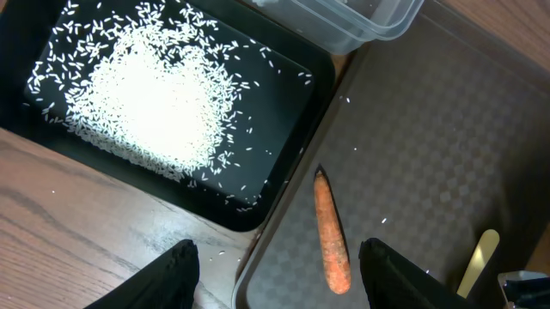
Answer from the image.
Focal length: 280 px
**Project the fingertip-to-black tray at (289,107) vector onto the approach axis: how long is it? No need to be exact.**
9 inches

**Quick one: is the black tray at (289,107) leftward of the tool tip?**
no

